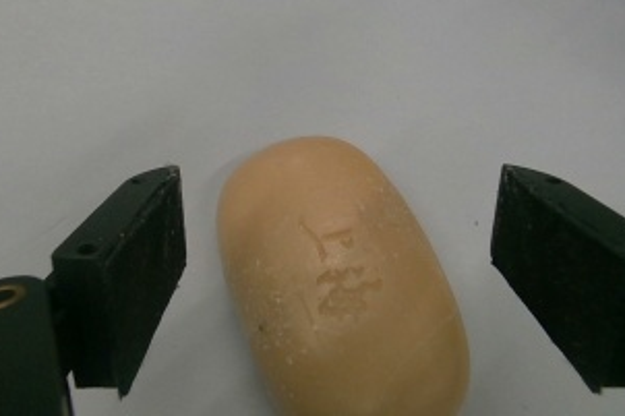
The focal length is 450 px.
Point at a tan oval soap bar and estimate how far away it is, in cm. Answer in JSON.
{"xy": [342, 292], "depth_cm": 11.4}
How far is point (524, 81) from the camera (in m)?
0.18
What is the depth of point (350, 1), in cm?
20.0
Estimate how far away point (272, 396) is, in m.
0.11
